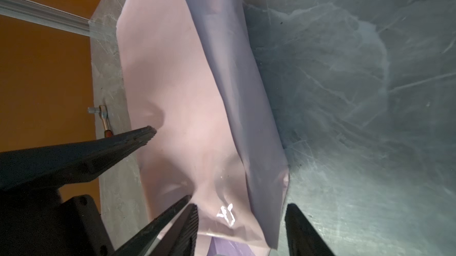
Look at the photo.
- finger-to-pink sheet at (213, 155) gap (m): 0.035
